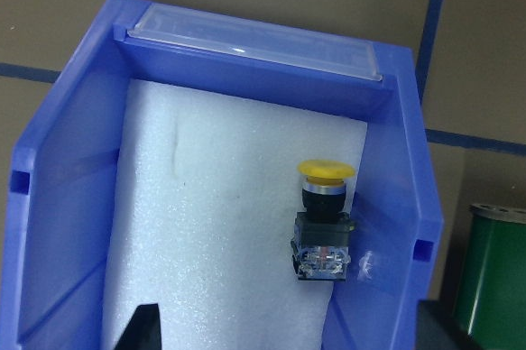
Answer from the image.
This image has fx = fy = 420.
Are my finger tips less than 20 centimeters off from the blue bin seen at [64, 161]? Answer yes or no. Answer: yes
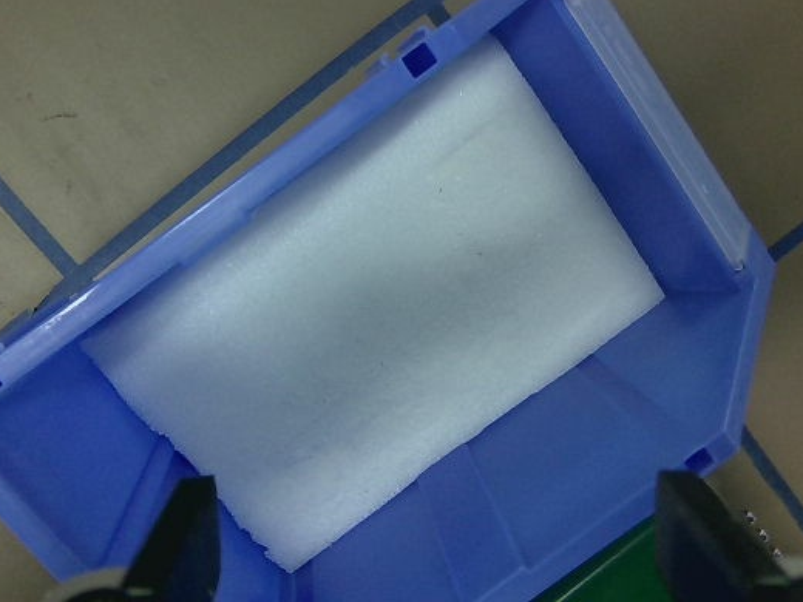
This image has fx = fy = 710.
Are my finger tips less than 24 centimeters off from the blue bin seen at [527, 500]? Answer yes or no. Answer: yes
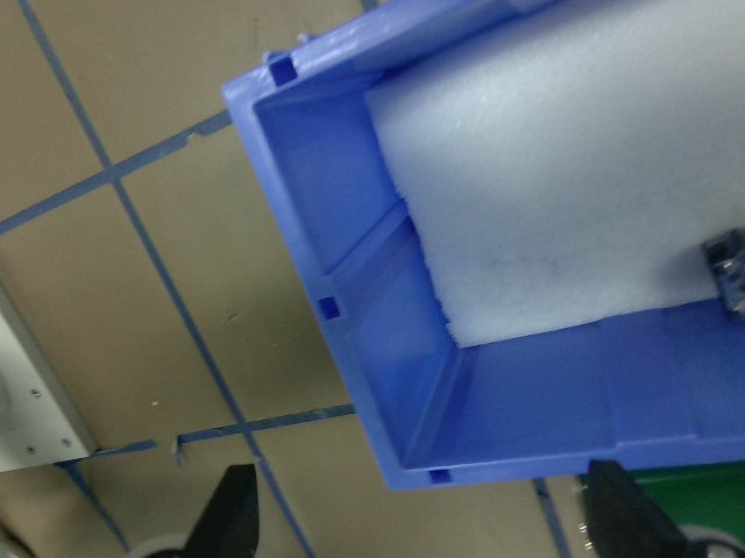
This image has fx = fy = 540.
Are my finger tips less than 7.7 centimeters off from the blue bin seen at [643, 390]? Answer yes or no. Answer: no
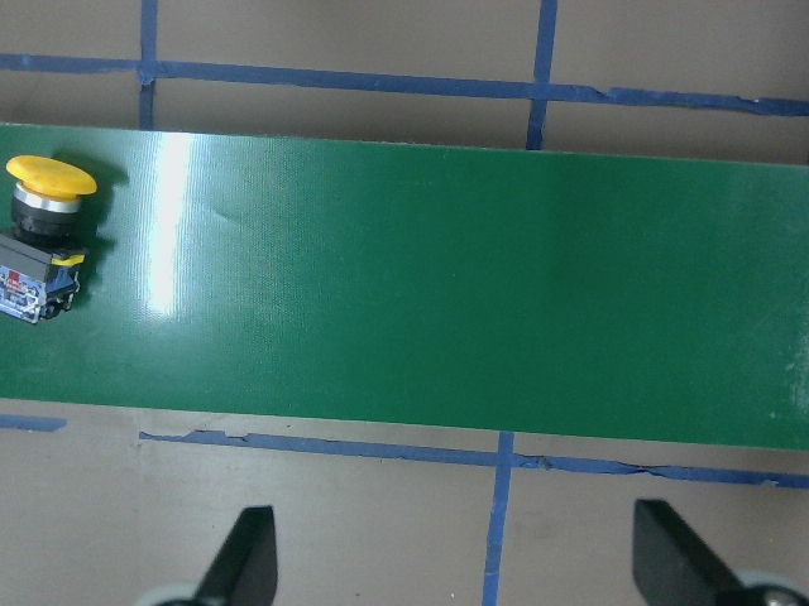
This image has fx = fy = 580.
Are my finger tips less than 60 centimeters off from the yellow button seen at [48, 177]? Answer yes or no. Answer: yes
